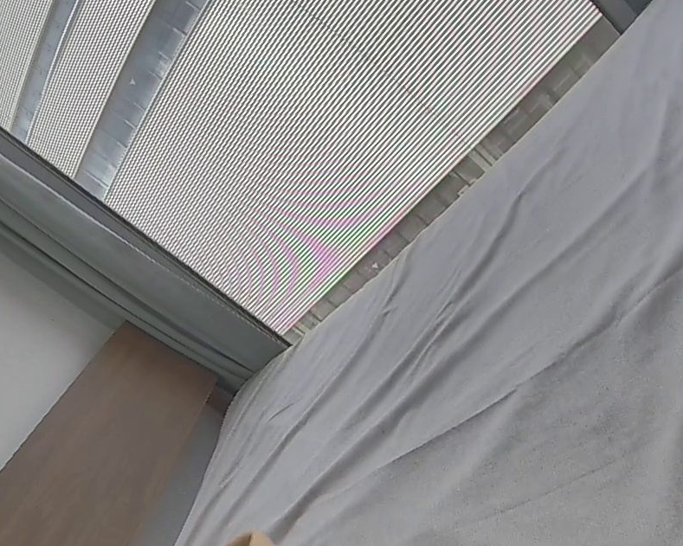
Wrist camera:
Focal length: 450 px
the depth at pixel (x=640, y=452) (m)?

Depth: 0.336 m.

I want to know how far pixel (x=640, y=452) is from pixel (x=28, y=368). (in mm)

Approximately 1435 mm.

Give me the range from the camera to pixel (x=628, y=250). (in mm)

I'd say 508 mm.

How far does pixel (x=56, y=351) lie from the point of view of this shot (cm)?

Somewhere near 123.3 cm.

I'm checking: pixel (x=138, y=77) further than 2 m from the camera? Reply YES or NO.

NO

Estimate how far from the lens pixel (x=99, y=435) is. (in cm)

Its depth is about 109.1 cm.

